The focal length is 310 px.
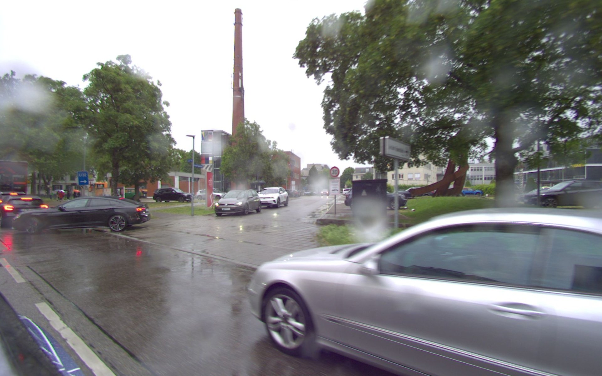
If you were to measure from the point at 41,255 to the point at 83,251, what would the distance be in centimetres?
87

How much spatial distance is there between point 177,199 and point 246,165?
8.39m

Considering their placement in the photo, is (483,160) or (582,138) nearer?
(582,138)

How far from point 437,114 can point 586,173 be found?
291 ft

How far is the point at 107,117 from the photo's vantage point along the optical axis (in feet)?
53.1

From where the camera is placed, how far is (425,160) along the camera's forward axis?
1428cm

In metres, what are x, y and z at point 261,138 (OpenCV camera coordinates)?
(-3.83, -5.25, 34.92)

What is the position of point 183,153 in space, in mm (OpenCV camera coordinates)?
(-11741, -3393, 32513)

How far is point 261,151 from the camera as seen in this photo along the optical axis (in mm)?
33907

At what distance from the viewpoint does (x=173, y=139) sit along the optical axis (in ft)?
60.2

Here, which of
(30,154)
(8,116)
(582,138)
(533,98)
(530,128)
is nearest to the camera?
(533,98)

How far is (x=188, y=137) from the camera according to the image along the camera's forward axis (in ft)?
59.0

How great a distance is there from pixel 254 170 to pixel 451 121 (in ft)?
82.4

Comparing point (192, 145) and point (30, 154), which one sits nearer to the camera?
point (192, 145)

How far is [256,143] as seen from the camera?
33.1m

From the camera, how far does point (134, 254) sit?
641 inches

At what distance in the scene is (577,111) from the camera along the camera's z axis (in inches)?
502

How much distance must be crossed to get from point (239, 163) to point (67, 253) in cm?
2790

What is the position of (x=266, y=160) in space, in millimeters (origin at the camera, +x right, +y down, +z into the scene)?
(-3450, -2920, 35632)

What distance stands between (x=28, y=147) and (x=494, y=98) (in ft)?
160

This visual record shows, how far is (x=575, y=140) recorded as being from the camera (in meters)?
13.4

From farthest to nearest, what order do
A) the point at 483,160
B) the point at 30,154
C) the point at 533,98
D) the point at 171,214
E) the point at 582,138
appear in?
the point at 30,154, the point at 171,214, the point at 483,160, the point at 582,138, the point at 533,98

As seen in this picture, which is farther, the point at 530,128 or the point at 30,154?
the point at 30,154
